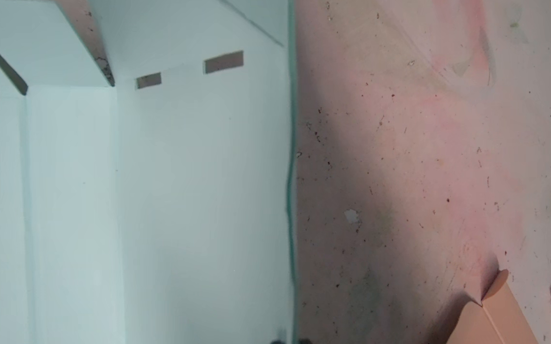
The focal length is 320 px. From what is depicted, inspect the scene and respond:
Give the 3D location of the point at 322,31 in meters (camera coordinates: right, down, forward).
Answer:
(0.036, -0.099, 0.243)

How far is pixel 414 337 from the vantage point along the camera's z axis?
26.3 centimetres

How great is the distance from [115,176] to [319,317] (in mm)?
157

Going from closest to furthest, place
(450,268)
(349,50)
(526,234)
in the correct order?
(349,50), (450,268), (526,234)

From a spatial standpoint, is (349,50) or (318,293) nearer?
(318,293)

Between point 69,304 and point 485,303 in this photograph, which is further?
point 485,303

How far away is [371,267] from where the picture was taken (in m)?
0.249

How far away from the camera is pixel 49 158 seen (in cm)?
16.6

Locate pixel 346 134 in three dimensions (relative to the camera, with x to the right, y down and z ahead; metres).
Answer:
(0.055, -0.026, 0.246)

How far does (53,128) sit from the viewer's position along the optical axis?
0.167 meters

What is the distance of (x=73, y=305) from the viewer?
16.9 cm

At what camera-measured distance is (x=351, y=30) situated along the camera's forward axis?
0.254 metres

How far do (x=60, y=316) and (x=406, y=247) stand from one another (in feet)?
0.777

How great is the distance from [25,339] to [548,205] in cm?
47.0

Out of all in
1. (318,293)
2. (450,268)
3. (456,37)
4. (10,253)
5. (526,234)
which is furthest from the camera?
(526,234)

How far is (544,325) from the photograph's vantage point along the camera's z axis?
33.9 cm

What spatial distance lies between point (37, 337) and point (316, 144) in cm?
18.8

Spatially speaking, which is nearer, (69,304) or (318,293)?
(69,304)

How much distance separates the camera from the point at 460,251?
291mm

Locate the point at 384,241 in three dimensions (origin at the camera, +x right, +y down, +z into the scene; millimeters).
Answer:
(87, 51, 256)

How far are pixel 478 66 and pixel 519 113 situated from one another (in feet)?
0.247

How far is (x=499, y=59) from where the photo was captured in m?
0.332

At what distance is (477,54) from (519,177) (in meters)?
0.129
